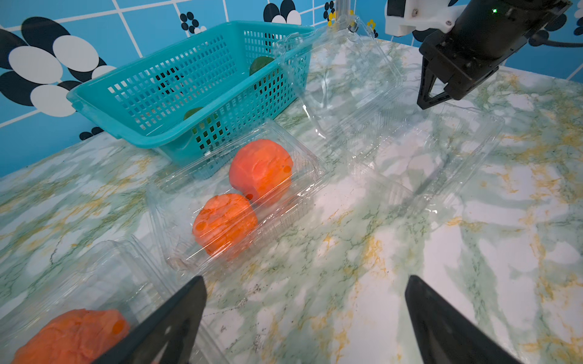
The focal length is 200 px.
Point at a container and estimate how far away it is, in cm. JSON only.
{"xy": [179, 193], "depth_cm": 29.9}
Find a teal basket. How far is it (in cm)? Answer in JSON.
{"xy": [138, 101], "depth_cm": 37.3}
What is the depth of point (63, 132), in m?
0.409
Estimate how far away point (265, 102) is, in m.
0.344
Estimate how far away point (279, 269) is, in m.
0.218
